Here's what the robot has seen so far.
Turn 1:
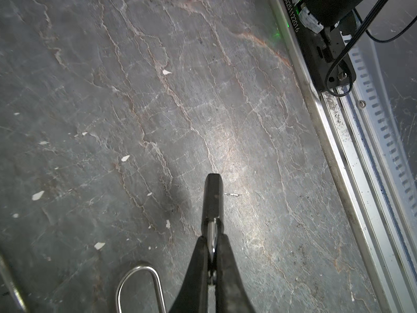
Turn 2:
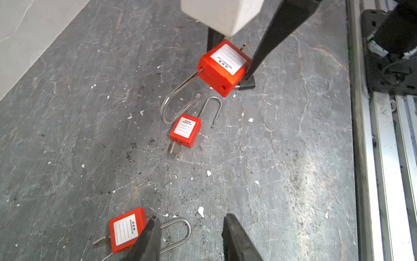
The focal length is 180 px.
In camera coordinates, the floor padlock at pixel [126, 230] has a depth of 9.3 inches.
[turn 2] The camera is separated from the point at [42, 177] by 11.5 inches.
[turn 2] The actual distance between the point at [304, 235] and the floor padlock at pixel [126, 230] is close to 9.1 inches.
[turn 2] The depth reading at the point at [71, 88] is 14.9 inches.
